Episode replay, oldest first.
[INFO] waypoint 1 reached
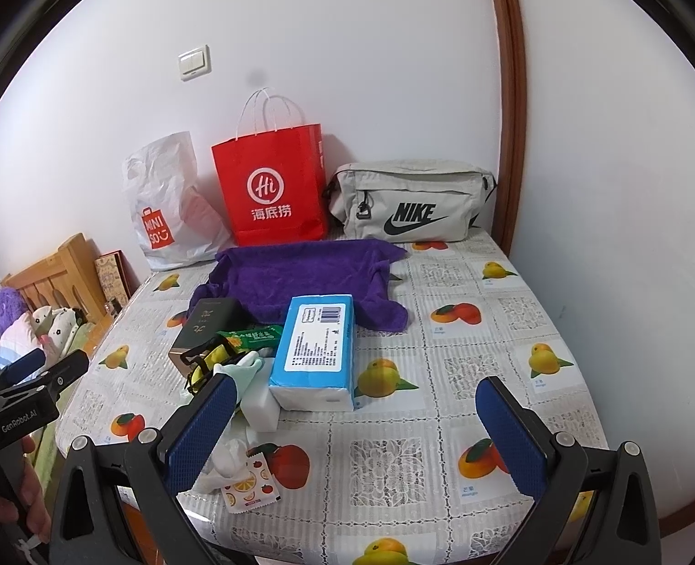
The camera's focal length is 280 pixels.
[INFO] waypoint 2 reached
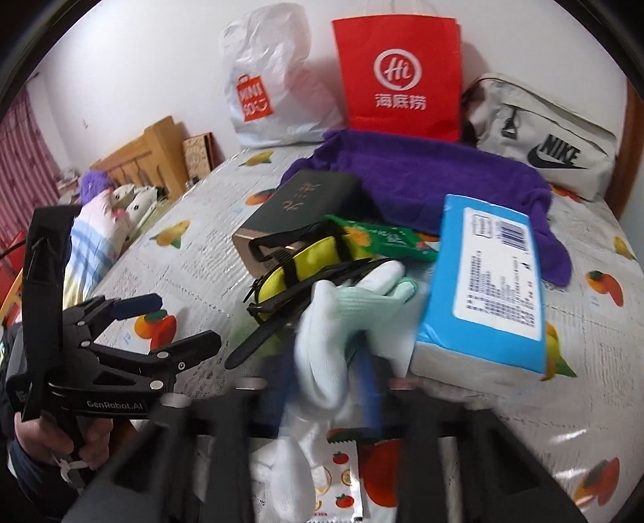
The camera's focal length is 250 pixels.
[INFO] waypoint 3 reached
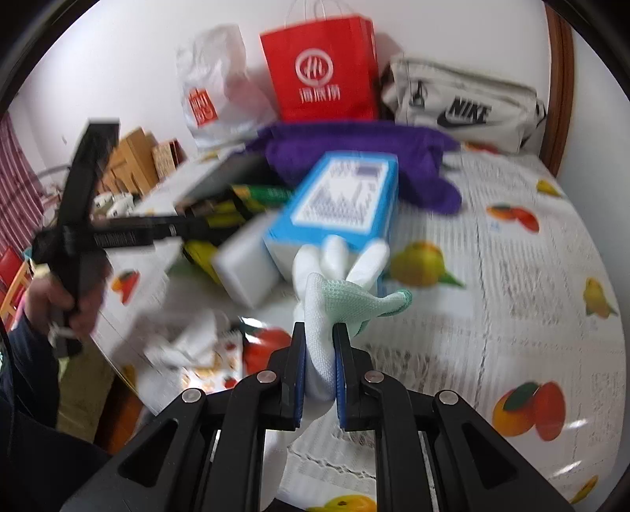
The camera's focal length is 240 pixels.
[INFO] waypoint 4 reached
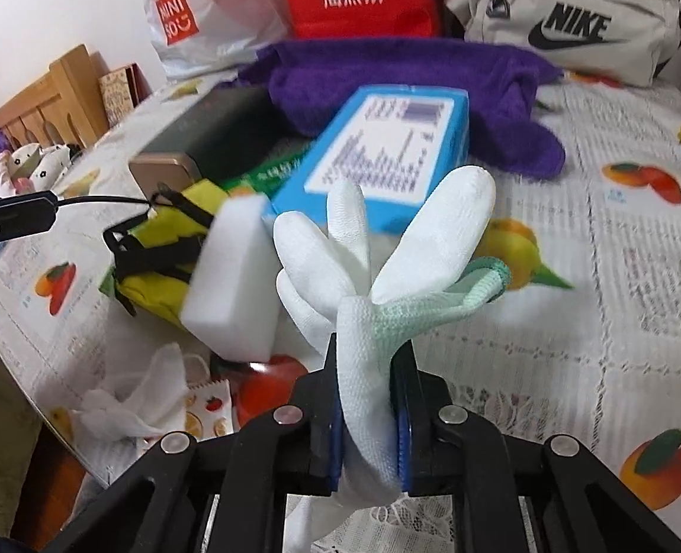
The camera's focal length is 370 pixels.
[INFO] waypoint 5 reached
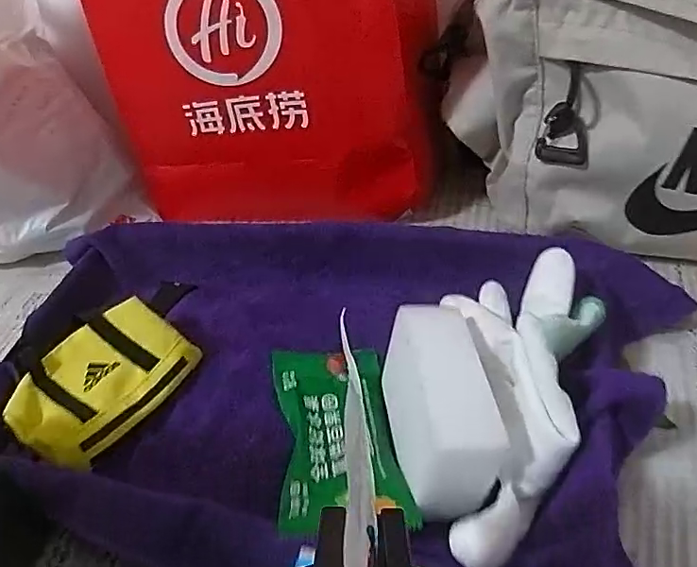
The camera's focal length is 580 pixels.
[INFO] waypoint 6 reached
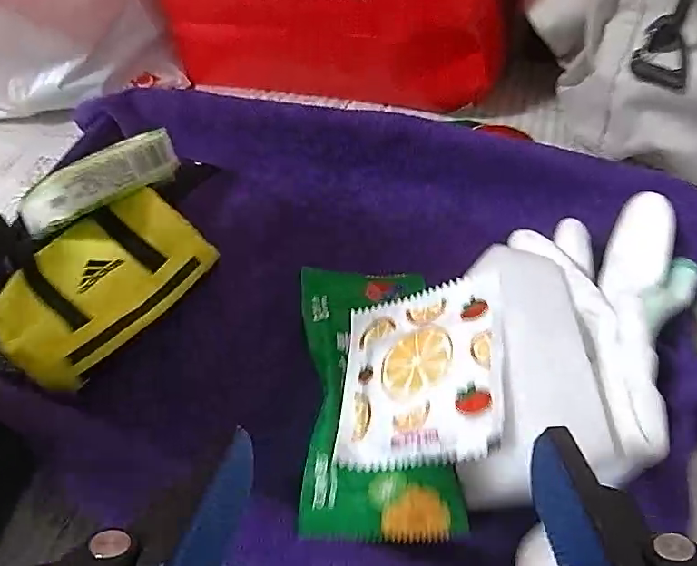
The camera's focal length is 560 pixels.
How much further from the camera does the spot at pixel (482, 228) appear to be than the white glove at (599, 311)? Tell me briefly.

Depth difference is 8.8 cm.

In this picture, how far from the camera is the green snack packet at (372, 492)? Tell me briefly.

17.3 cm from the camera.

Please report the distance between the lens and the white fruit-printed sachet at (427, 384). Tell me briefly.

The camera is 18.2 cm from the white fruit-printed sachet at (427, 384).

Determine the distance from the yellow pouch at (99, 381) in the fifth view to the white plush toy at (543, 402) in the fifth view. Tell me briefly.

Straight line: 22.6 cm.

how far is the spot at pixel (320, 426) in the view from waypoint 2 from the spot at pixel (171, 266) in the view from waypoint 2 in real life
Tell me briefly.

Close to 27.0 cm.

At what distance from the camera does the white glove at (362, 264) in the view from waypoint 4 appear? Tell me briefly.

Around 11.4 cm.

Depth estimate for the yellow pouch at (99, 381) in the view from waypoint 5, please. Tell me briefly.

29.4 cm or so.

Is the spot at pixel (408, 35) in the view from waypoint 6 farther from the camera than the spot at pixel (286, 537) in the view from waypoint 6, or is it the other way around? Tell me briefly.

The spot at pixel (408, 35) in the view from waypoint 6.

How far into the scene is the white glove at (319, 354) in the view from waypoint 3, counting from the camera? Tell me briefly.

It's 9.5 cm away.

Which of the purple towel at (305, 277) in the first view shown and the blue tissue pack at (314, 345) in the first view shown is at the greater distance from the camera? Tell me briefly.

Farther: the purple towel

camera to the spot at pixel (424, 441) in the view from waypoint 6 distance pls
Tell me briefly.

Close to 17.3 cm.

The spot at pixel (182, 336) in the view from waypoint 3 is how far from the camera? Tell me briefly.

Roughly 20.4 cm.

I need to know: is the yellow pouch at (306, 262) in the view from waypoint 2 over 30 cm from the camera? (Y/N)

N.

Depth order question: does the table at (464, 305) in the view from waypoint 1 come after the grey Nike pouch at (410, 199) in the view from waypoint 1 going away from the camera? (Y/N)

N.

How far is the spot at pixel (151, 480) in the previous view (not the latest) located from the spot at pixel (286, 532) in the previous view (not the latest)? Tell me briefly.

Looks like 9.7 cm.

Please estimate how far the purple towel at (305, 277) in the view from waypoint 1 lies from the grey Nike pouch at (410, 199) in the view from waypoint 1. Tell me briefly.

Roughly 27.7 cm.

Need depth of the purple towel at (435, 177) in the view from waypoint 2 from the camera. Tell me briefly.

Roughly 32.6 cm from the viewpoint.

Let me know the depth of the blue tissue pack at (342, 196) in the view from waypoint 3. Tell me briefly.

About 20.3 cm from the camera.

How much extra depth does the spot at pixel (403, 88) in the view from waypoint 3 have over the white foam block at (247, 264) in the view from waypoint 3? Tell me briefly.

Estimated 19.8 cm.

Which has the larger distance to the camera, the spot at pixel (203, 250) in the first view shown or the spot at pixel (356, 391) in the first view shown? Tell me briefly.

Probably the spot at pixel (203, 250) in the first view shown.

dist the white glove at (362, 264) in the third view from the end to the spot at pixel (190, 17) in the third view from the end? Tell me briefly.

Close to 55.8 cm.

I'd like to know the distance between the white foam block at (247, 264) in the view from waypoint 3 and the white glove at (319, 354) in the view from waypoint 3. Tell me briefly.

I get 11.4 cm.

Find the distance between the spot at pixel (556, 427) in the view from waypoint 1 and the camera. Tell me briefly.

About 24.3 cm.

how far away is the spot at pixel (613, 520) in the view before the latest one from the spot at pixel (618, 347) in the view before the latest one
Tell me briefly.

That's roughly 11.8 cm.

